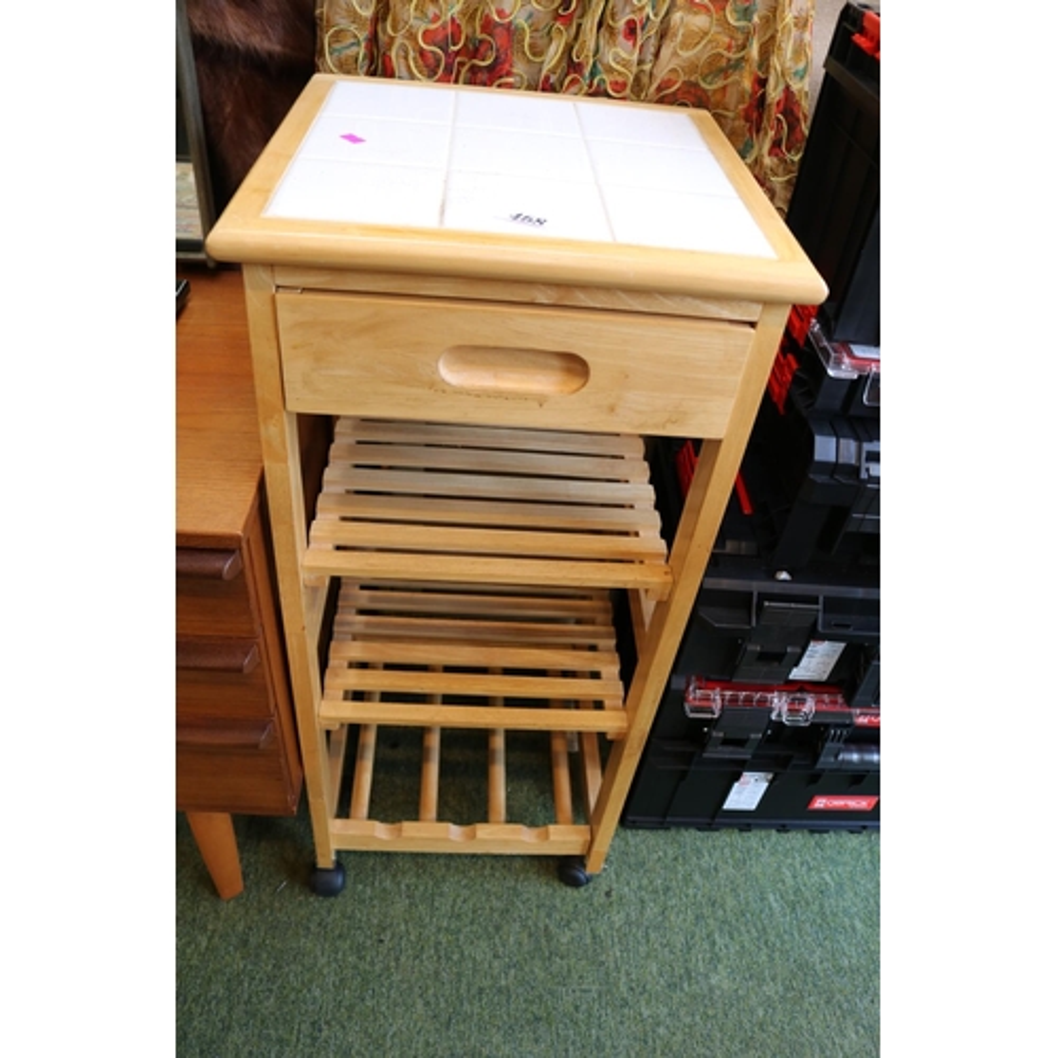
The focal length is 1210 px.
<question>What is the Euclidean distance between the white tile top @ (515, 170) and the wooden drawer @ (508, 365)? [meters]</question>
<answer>0.151 m</answer>
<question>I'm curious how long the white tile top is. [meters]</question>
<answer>0.321 m</answer>
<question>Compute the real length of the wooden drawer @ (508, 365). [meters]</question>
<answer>0.314 m</answer>
